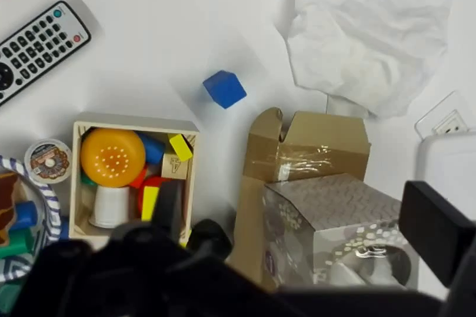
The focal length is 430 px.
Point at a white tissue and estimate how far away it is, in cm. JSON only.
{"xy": [366, 37], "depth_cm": 51.8}
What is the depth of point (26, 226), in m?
0.48
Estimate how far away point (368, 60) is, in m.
0.52
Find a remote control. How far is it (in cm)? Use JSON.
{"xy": [53, 36], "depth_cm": 44.3}
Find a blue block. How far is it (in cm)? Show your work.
Location: (223, 84)
Endpoints: (211, 97), (238, 80)
Size in the image = sqrt((238 - 211)**2 + (97 - 80)**2) = 32 px
True size ~ 3.4 cm
Depth = focal length * true size / size in the image = 430 * 3.4 / 32 = 45.7 cm
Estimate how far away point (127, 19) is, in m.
0.47
